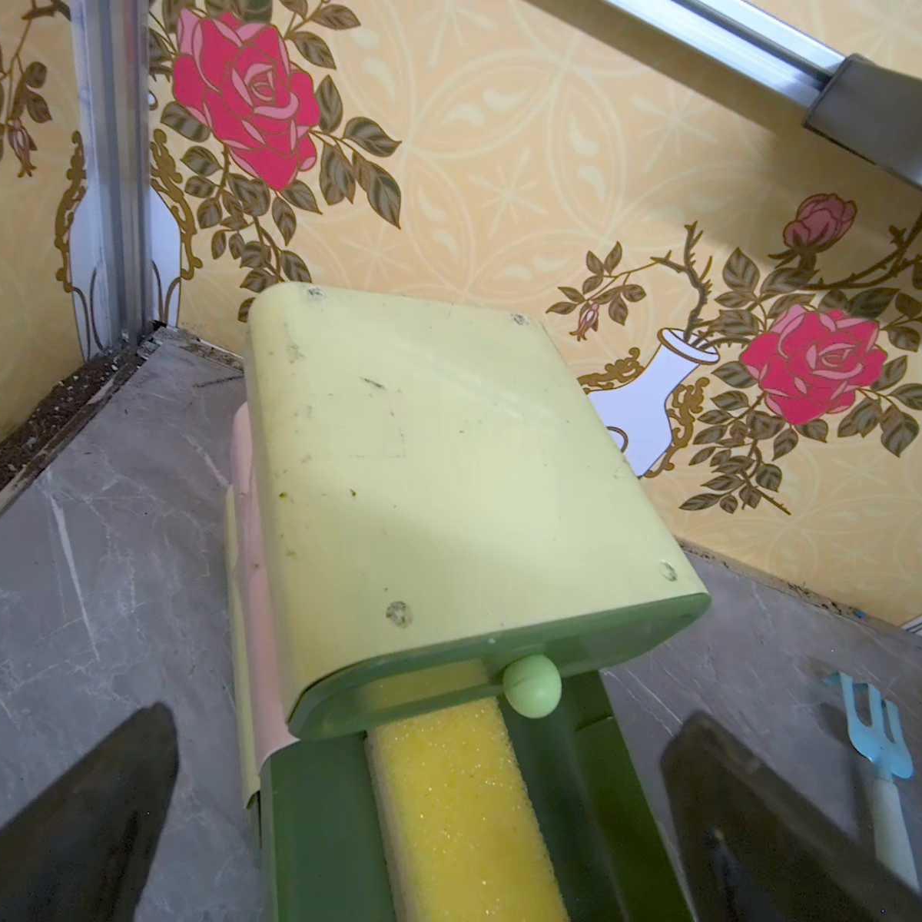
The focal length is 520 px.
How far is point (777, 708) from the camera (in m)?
0.502
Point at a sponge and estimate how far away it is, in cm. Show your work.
Pixel: (461, 815)
Edge pixels: (387, 847), (533, 807)
Size in the image = sqrt((533 - 387)**2 + (847 - 807)**2) = 151 px
True size ~ 7.3 cm
Depth = focal length * true size / size in the image = 520 * 7.3 / 151 = 25.1 cm
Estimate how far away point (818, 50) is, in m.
0.328
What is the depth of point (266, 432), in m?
0.228
